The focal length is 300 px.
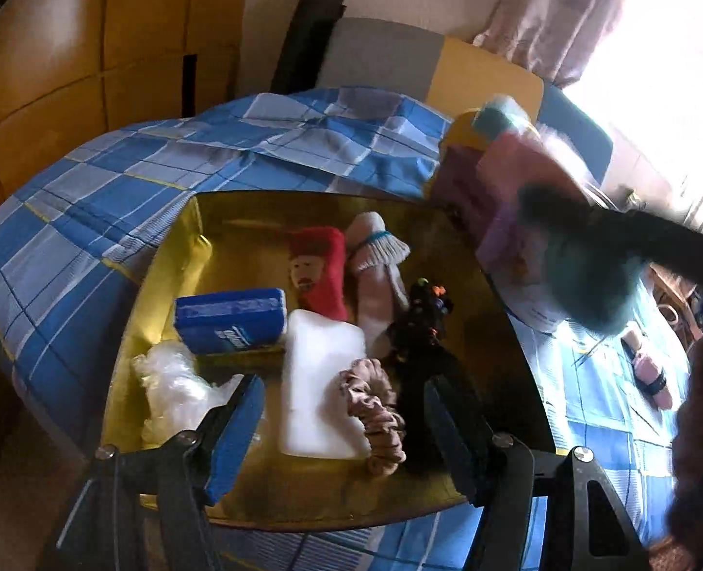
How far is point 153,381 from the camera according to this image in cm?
14.1

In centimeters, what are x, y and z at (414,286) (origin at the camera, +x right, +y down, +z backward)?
(5.3, 0.1, -25.0)

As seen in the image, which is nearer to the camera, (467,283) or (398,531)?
(398,531)

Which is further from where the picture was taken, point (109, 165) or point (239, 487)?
point (109, 165)

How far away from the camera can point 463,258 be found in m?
0.28

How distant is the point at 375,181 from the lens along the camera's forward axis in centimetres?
44.6

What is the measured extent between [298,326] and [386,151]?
45.9cm

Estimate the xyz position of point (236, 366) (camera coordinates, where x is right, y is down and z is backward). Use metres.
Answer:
(-0.084, 0.058, -0.199)

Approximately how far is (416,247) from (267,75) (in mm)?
1235

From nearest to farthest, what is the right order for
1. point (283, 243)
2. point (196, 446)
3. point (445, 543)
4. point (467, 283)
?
point (196, 446)
point (445, 543)
point (467, 283)
point (283, 243)

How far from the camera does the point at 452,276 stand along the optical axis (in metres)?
0.29

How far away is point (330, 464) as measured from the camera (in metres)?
0.17

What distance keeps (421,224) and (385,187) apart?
13.8 cm

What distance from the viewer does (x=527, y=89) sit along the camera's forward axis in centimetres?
71.8

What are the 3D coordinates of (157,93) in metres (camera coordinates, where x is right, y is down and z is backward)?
(-0.655, -0.672, -0.700)

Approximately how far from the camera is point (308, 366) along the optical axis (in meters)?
0.17

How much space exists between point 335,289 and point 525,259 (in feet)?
0.72

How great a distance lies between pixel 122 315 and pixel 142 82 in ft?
3.02

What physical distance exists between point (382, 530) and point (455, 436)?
0.417ft

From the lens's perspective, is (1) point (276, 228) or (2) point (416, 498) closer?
(2) point (416, 498)

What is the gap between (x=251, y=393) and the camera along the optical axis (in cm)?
9.9

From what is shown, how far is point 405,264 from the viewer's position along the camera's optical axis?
0.32m

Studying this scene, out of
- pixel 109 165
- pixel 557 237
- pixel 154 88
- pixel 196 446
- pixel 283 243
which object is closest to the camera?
pixel 196 446
